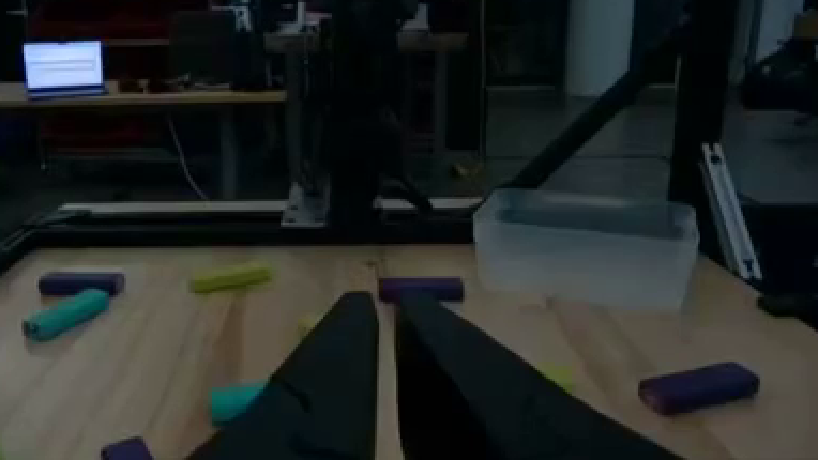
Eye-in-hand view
Would the small purple block at pixel 131,446 remain out ahead of the end effector after it moves 30 centimetres forward? True or false? -> False
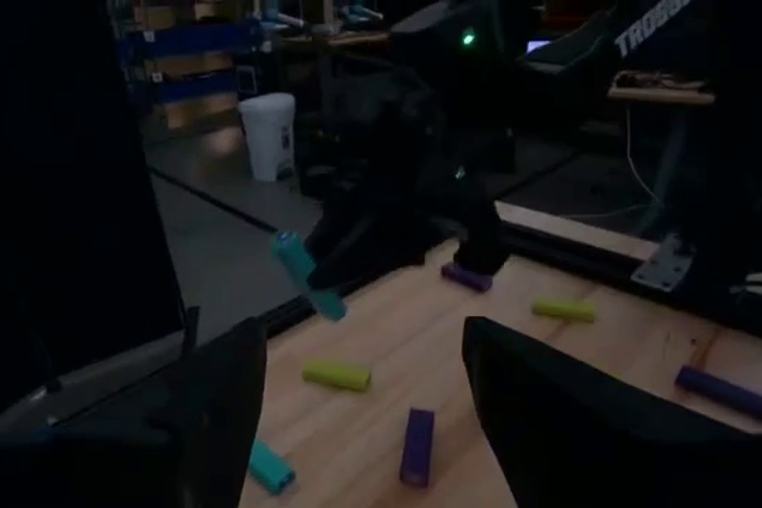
Would the small purple block at pixel 422,418 remain out ahead of the end effector after it moves 20 centimetres forward? True or false? -> True
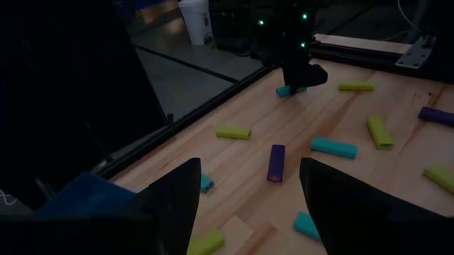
Would the small purple block at pixel 278,149 remain out ahead of the end effector after it moves 70 centimetres forward? True or false? -> False
